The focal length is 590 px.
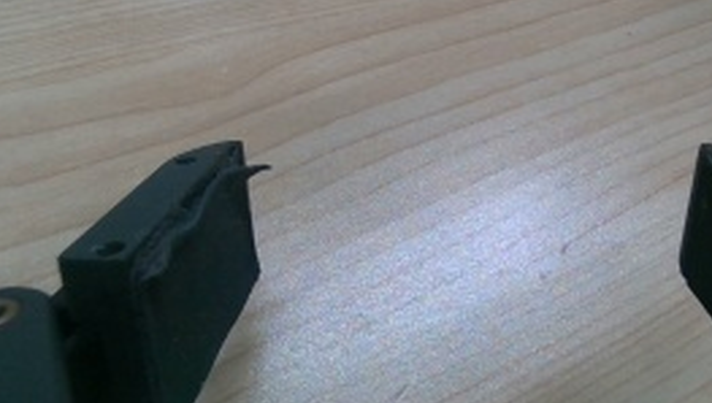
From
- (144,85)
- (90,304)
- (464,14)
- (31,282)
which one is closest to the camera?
(90,304)

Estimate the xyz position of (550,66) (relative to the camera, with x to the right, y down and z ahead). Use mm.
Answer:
(56, -39, 163)

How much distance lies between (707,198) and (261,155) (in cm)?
9.4

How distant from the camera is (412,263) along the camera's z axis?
128 mm

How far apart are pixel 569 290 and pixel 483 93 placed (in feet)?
0.192

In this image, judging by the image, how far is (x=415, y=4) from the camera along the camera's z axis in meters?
0.172

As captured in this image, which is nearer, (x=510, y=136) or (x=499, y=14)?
(x=510, y=136)

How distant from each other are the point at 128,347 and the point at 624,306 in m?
0.101

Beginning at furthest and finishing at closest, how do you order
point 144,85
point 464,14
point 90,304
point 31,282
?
point 464,14 → point 144,85 → point 31,282 → point 90,304

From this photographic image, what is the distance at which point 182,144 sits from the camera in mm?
139

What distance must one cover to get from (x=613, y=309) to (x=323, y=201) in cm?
6.9

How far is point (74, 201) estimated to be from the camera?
5.11 inches

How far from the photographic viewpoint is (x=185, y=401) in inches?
3.17

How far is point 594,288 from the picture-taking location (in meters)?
0.127

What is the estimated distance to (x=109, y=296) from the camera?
0.231 feet

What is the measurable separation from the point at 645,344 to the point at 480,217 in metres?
0.046

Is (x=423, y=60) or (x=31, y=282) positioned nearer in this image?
(x=31, y=282)

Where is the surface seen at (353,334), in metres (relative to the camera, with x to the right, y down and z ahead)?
(0.000, 0.026, 0.119)

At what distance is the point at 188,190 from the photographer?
3.28 inches

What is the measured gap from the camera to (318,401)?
0.366 feet

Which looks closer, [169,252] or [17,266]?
[169,252]

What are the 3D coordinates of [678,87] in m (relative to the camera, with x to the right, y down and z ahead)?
(0.096, -0.034, 0.164)
